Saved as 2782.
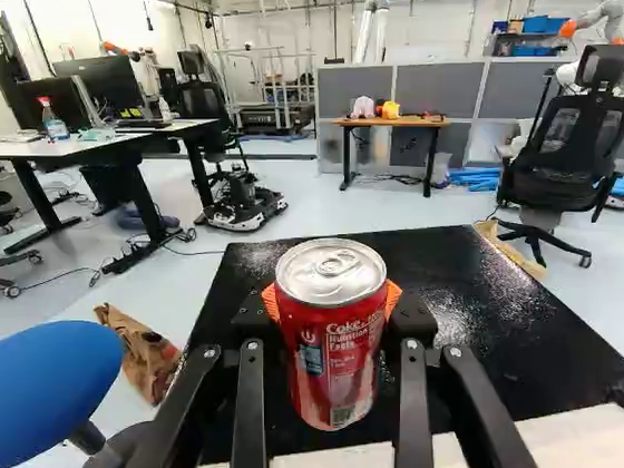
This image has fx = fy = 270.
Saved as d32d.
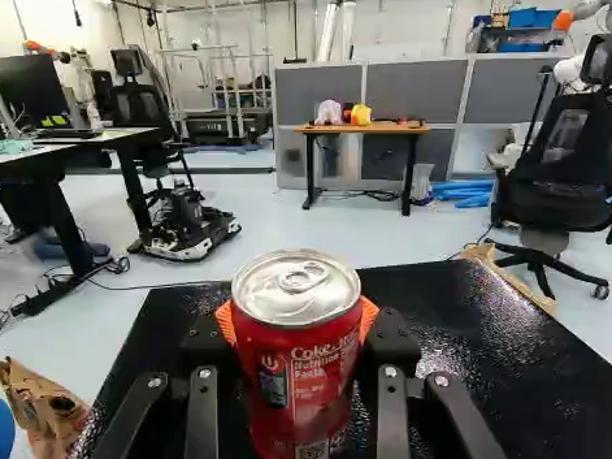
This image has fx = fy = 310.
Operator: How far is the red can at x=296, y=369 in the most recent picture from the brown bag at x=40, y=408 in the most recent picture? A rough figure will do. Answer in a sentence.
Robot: The actual distance between the red can at x=296, y=369 in the most recent picture and the brown bag at x=40, y=408 in the most recent picture is close to 42 in.
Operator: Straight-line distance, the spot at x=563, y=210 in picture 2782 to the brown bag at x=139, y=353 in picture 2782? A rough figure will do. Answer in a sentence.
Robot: The distance separating the spot at x=563, y=210 in picture 2782 and the brown bag at x=139, y=353 in picture 2782 is roughly 89 in.
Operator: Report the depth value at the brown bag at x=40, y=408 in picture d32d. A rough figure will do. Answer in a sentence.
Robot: As far as I can tell, the brown bag at x=40, y=408 in picture d32d is 31 in from the camera.
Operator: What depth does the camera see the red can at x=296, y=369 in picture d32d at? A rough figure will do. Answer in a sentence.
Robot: The estimated depth of the red can at x=296, y=369 in picture d32d from the camera is 5 in.
